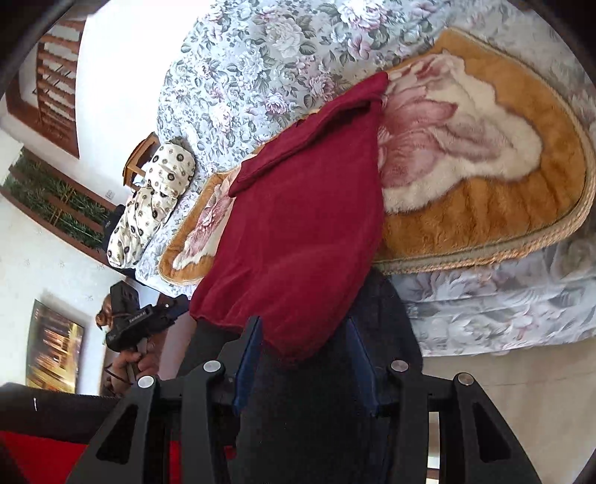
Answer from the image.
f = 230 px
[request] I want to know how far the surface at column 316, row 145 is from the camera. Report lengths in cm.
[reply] 37.1 cm, roughly.
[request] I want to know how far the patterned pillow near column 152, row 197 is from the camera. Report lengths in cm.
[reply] 78.1 cm, roughly.
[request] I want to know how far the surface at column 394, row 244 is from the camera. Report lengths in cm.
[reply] 19.4 cm, roughly.
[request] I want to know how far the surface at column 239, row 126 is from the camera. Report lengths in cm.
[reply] 70.3 cm, roughly.
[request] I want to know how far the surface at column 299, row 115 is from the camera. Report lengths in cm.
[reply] 58.7 cm, roughly.
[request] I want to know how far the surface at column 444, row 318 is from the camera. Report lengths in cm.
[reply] 19.6 cm, roughly.
